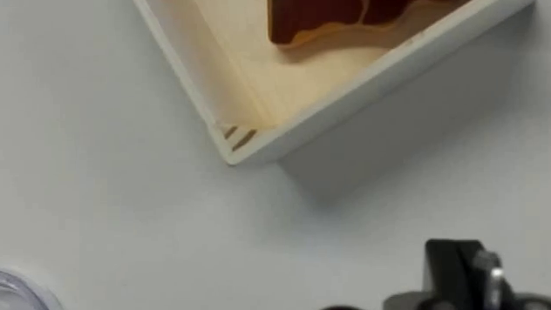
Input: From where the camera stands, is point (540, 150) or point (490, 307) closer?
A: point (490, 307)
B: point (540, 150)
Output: A
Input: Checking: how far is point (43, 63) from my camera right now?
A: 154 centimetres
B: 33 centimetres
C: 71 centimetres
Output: B
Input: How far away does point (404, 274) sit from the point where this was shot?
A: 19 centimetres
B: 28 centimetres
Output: B
